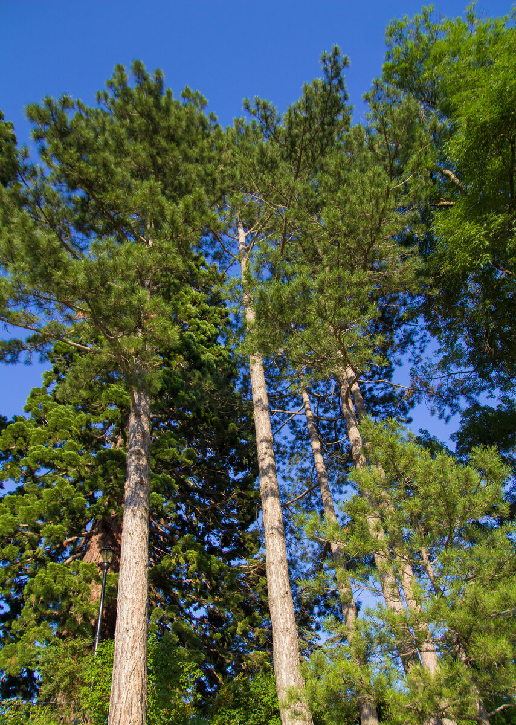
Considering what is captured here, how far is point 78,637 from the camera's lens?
19.0 feet

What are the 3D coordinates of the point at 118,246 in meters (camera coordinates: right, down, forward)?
(-1.68, -1.40, 5.20)

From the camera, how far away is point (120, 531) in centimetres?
732

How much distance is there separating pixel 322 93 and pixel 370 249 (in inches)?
122

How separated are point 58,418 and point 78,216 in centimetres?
344

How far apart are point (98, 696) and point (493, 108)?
8.97m

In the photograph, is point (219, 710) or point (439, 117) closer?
point (219, 710)

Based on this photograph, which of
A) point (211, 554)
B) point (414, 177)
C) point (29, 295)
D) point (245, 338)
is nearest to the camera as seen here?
point (29, 295)

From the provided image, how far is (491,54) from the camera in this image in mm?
7340

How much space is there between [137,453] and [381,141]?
6630mm

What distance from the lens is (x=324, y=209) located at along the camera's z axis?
20.9ft

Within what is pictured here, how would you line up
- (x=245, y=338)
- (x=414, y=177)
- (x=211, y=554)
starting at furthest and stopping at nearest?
(x=211, y=554), (x=414, y=177), (x=245, y=338)

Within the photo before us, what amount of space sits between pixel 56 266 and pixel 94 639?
4.97m

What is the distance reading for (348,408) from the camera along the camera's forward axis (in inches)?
282

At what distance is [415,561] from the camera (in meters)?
3.85

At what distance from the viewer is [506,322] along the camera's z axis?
7223 millimetres

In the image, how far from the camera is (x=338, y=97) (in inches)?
289

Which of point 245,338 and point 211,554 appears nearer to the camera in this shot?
point 245,338

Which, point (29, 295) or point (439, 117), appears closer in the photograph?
point (29, 295)

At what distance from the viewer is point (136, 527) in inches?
205

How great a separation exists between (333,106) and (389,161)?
1.57m

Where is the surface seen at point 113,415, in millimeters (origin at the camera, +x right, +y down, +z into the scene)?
(-2474, 918, 7391)

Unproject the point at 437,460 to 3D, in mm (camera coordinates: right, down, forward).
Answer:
(1652, 900, 3971)
